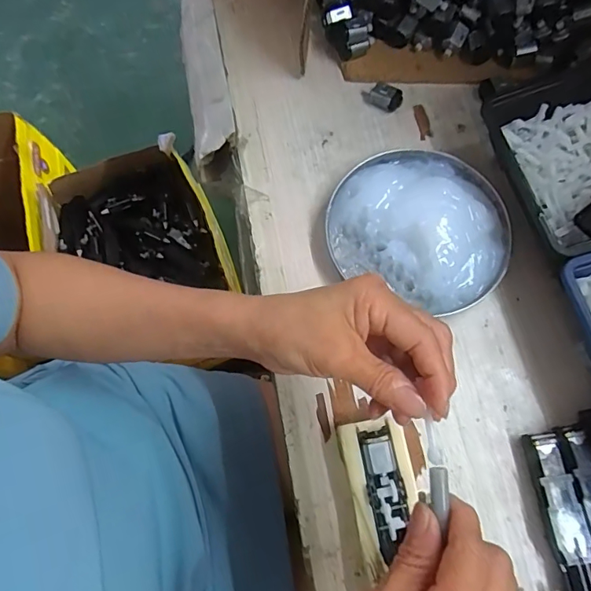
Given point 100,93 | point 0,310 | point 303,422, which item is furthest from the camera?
point 100,93

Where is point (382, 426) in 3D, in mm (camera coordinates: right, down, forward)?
(60, 91, 324)

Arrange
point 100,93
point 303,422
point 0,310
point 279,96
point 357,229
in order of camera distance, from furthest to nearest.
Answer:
point 100,93
point 279,96
point 357,229
point 303,422
point 0,310

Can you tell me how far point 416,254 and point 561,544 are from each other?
0.719ft

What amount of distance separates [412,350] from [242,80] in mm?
326

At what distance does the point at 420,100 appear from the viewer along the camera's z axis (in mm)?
433

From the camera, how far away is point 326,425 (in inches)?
13.69

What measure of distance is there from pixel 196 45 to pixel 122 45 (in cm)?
106.6

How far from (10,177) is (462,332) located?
0.879 m

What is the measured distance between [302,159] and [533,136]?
0.630 feet

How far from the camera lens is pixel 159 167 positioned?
766 millimetres

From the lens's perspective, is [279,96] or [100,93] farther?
[100,93]

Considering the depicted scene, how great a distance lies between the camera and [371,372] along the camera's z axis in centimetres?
23.7

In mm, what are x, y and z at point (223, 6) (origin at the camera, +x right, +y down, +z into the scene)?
(-71, -285, 460)

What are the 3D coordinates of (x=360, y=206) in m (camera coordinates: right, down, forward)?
(0.053, -0.073, 0.382)

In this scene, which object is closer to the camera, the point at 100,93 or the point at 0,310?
the point at 0,310

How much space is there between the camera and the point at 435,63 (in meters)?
0.442

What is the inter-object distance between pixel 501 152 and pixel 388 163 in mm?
97

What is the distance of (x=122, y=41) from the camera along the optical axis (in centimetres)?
134.2

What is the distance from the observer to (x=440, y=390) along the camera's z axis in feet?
0.761

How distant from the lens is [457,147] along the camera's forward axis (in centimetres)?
42.1

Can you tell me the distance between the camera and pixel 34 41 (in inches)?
50.69

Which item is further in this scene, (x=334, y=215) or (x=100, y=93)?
(x=100, y=93)
